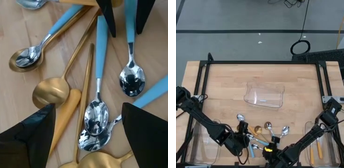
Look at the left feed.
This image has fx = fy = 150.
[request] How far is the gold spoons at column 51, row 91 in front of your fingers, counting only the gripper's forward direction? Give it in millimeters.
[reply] 86 millimeters
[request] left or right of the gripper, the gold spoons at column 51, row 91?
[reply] left
